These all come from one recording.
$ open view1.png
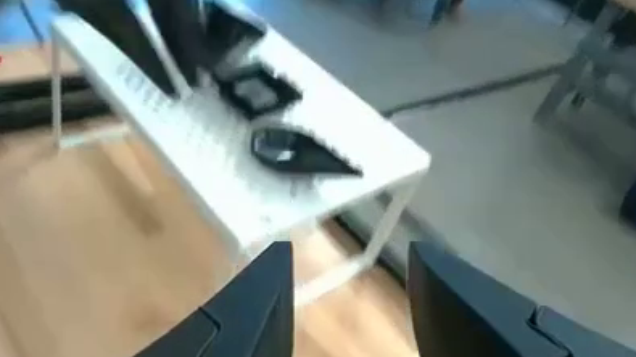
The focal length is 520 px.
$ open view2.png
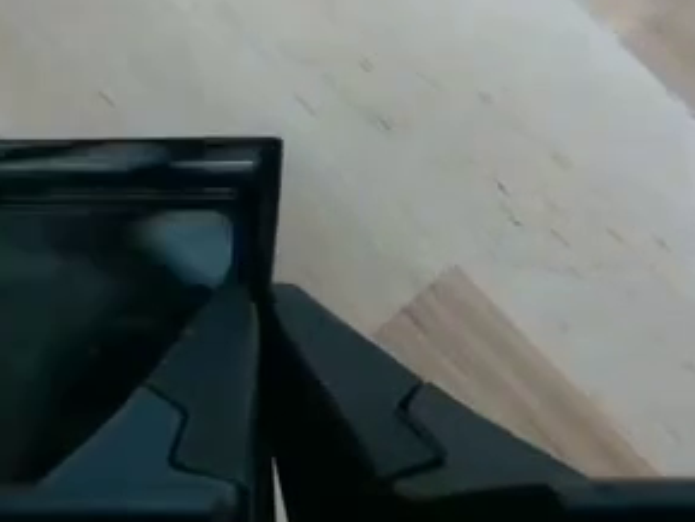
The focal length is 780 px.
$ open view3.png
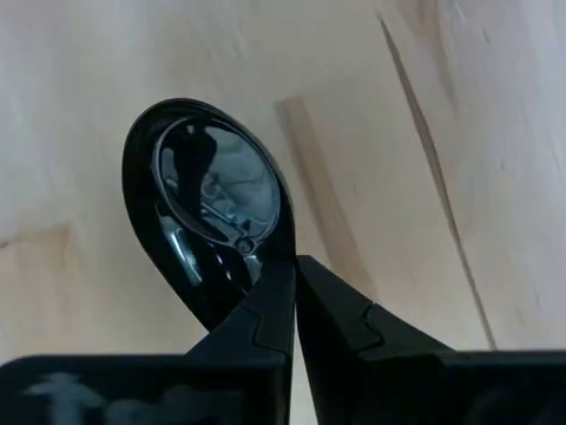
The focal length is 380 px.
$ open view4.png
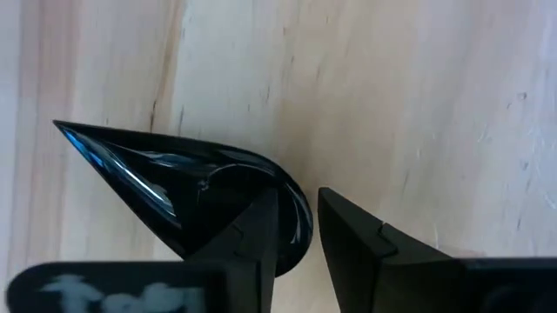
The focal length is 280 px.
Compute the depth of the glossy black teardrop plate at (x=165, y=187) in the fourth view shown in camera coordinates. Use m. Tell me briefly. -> Depth: 0.10 metres.
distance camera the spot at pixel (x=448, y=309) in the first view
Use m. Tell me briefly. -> Close to 0.08 metres.
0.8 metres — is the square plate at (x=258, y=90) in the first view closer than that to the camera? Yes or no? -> yes
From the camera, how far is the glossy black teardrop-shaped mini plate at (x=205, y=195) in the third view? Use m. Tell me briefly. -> The depth is 0.11 metres.
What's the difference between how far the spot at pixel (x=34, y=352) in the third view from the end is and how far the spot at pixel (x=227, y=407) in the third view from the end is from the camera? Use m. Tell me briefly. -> It's 0.05 metres deeper.
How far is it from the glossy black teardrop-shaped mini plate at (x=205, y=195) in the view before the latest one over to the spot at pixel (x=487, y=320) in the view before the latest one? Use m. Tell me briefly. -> Around 0.11 metres.
